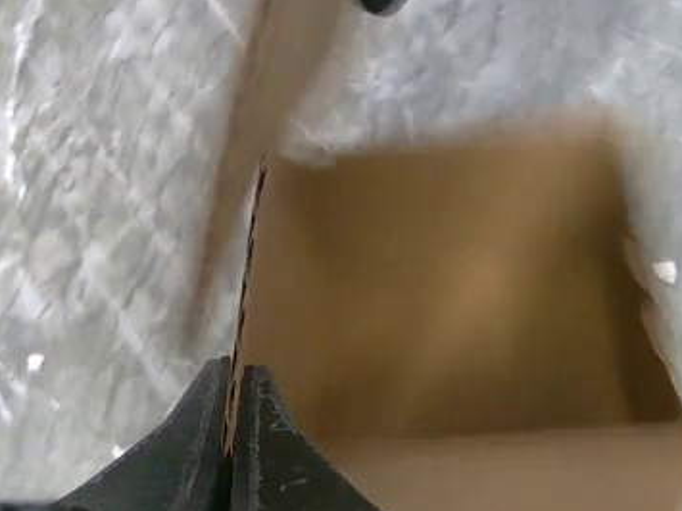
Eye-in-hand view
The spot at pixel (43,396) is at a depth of 10.5 inches.
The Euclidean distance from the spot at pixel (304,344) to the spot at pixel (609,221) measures 5.2 inches.
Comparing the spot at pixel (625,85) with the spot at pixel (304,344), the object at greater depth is the spot at pixel (625,85).
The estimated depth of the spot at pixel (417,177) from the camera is 12.0 inches.
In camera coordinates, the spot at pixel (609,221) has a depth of 12.1 inches.
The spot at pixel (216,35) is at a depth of 12.6 inches.
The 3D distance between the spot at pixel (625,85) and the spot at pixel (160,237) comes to 8.0 inches.
